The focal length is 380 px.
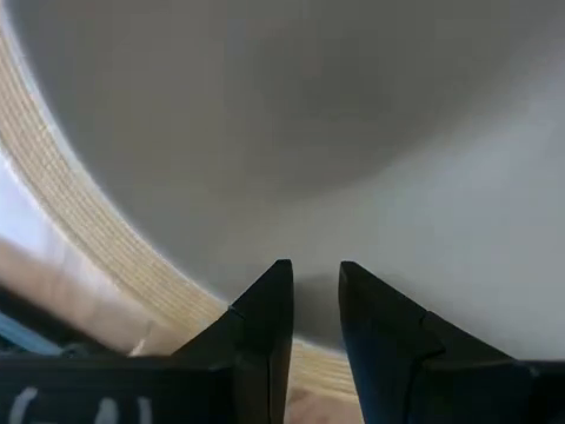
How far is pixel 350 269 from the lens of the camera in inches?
3.97

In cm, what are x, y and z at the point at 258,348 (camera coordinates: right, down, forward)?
(-0.4, 2.2, 6.0)

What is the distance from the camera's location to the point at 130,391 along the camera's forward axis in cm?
3.5

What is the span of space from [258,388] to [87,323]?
0.919 feet

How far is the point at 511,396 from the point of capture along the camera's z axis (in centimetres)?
3.9

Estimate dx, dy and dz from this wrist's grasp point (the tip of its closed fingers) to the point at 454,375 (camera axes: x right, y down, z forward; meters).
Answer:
(0.011, 0.001, -0.060)

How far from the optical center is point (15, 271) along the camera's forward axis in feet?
0.915

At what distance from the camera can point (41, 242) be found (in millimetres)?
256

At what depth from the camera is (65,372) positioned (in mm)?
34

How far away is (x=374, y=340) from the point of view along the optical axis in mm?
76

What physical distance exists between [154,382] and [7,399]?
0.014m

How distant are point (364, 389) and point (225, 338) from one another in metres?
0.039

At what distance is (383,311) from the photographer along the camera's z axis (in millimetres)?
75

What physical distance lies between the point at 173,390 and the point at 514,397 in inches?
1.34

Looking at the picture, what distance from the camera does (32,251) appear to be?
263mm

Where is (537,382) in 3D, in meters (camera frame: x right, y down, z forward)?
(0.024, 0.016, 0.035)

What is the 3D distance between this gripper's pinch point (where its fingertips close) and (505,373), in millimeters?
71

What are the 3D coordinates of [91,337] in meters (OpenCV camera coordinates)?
(-0.143, 0.094, 0.284)

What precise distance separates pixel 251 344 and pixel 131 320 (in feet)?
0.754
